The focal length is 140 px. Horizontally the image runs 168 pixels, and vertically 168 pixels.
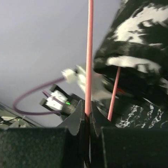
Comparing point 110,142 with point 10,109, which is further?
point 10,109

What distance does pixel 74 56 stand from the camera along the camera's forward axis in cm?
84.9

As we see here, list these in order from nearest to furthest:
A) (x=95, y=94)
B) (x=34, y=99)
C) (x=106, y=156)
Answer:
(x=106, y=156)
(x=95, y=94)
(x=34, y=99)

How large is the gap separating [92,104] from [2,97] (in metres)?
0.787

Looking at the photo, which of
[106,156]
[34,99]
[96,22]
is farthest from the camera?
[96,22]

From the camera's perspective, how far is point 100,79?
0.672 feet

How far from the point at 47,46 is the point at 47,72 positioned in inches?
5.88

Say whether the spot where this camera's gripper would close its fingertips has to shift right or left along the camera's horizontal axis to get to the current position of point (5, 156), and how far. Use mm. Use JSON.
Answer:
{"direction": "left", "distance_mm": 21}

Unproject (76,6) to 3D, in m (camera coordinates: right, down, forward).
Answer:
(-0.044, -0.433, 0.771)

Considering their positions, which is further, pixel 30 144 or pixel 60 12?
pixel 60 12

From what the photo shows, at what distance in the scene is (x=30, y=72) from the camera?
78.2 centimetres

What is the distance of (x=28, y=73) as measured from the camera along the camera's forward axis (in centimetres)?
77.9

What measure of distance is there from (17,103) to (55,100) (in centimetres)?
45.1

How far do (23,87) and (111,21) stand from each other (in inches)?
27.84

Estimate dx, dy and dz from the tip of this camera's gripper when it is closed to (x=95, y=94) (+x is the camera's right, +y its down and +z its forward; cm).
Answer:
(1.4, -0.5, 5.9)

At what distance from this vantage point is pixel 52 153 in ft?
0.098

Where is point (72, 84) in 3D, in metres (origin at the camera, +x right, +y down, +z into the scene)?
(-0.075, 0.001, 0.919)

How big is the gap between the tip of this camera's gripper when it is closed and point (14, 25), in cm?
72.5

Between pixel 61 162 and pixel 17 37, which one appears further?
pixel 17 37

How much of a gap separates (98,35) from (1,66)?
605mm

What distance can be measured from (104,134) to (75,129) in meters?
0.041

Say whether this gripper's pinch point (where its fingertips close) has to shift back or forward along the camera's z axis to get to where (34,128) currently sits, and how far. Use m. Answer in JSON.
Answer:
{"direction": "back", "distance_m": 0.115}

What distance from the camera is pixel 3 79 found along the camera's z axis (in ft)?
2.441

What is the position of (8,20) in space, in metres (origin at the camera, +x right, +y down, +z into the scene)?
(-0.371, -0.313, 0.681)

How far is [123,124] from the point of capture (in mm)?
740

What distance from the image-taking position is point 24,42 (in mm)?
733

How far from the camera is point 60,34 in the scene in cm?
78.5
